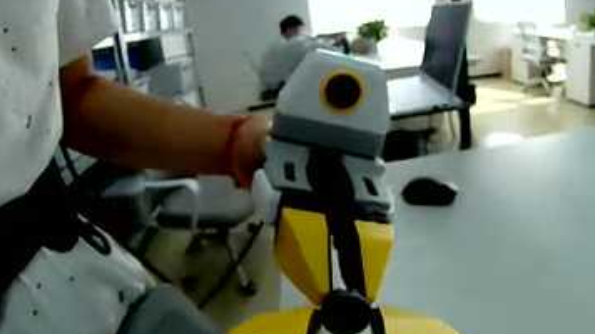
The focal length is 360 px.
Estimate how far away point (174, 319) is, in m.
0.265
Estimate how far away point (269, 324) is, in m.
0.089
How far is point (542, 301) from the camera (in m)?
0.355
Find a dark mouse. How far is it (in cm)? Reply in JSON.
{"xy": [428, 191], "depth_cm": 61.7}
